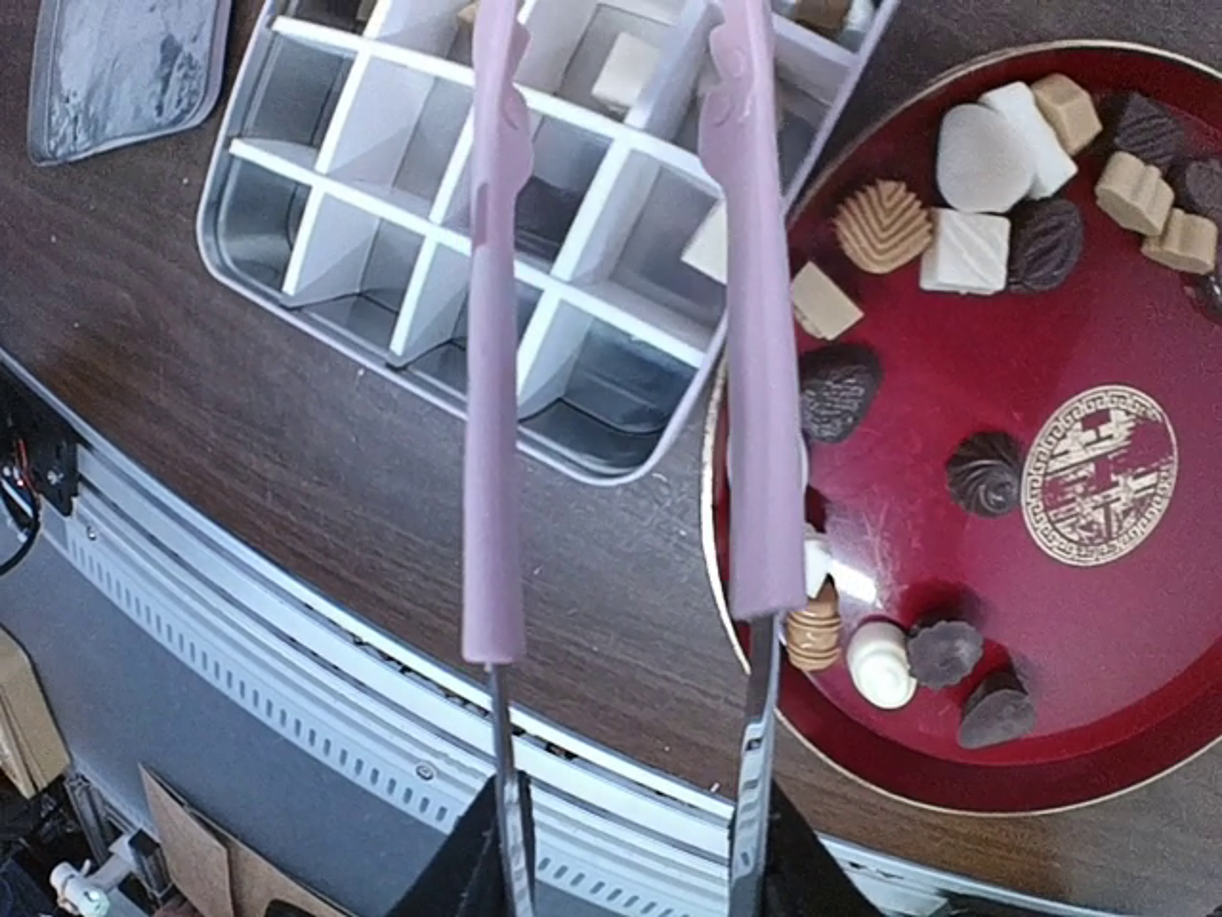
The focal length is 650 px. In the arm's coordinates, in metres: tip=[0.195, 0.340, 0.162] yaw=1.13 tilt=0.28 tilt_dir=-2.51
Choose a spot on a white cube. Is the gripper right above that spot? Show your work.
White cube: at (965, 258)
Where the gripper would land: (721, 515)
Gap right in the picture: about 0.074 m
Gap up in the picture: about 0.085 m
Picture right, in the arm's axes = (cos(yaw), sin(yaw)) = (cos(1.13), sin(1.13)) = (0.427, 0.904)
Picture up, in the arm's axes = (-sin(yaw), cos(yaw)) = (-0.904, 0.427)
Move = gap right * picture right + gap up * picture up = 0.074 * (0.427, 0.904) + 0.085 * (-0.904, 0.427) = (-0.045, 0.103) m
Target = tip + move = (0.195, 0.340) + (-0.045, 0.103) = (0.150, 0.443) m
Length of the move = sqrt((-0.045)^2 + 0.103^2) = 0.112 m
Lined up (within 0.02 m)? 0.112 >= 0.02, so no
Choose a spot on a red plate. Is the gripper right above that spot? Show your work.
Red plate: at (1104, 616)
Where the gripper would land: (721, 515)
Gap right in the picture: about 0.162 m
Gap up in the picture: about -0.048 m
Picture right, in the arm's axes = (cos(yaw), sin(yaw)) = (cos(1.13), sin(1.13)) = (0.427, 0.904)
Picture up, in the arm's axes = (-sin(yaw), cos(yaw)) = (-0.904, 0.427)
Move = gap right * picture right + gap up * picture up = 0.162 * (0.427, 0.904) + (-0.048) * (-0.904, 0.427) = (0.113, 0.126) m
Target = tip + move = (0.195, 0.340) + (0.113, 0.126) = (0.308, 0.466) m
Length of the move = sqrt(0.113^2 + 0.126^2) = 0.169 m
Lined up (within 0.02 m)? 0.169 >= 0.02, so no
